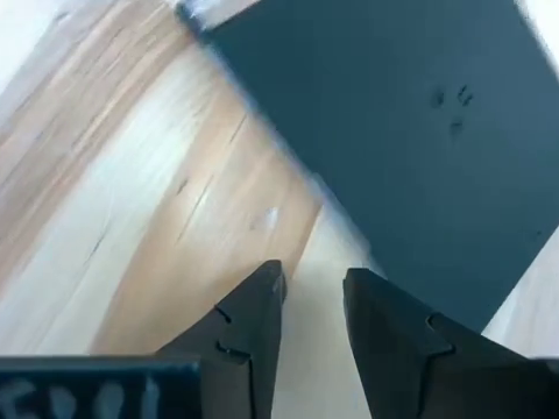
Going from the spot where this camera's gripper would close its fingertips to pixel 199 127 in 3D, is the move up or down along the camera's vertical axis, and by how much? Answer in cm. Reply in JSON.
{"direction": "up", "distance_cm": 4.4}

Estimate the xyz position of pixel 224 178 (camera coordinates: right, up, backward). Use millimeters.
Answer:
(-17, 9, -113)

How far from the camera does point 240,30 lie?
115mm

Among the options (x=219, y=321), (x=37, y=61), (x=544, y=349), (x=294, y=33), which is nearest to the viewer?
(x=219, y=321)

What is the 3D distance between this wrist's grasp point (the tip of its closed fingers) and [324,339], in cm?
2.6

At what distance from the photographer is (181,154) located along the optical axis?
108 millimetres

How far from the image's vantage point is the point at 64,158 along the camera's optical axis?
9.6 centimetres

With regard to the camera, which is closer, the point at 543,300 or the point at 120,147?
the point at 120,147

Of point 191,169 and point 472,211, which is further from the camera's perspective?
point 472,211

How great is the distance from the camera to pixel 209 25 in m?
0.113

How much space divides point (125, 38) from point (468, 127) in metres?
0.126

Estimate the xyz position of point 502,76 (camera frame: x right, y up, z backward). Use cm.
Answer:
(9.3, 5.6, -15.7)

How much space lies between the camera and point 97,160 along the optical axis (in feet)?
0.325

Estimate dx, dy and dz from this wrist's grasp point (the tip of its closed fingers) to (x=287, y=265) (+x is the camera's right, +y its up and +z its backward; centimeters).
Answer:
(-0.8, 0.2, -1.0)

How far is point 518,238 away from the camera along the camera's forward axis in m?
0.159

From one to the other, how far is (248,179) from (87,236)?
0.155 ft

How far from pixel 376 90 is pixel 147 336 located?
0.355 ft

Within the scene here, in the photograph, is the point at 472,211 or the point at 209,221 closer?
the point at 209,221

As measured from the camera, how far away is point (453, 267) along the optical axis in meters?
0.143

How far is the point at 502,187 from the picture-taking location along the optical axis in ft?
0.511

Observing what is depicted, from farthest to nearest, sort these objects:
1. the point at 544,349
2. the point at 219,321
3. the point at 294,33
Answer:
the point at 544,349, the point at 294,33, the point at 219,321

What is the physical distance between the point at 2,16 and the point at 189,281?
81mm

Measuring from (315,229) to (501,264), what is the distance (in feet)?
0.285

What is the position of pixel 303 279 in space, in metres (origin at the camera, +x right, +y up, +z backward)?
(0.008, -0.023, -0.121)

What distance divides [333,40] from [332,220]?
0.061 meters

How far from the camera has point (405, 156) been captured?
0.446ft

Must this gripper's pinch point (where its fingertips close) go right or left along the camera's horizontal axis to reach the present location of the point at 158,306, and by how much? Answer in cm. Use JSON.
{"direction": "left", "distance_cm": 4.3}
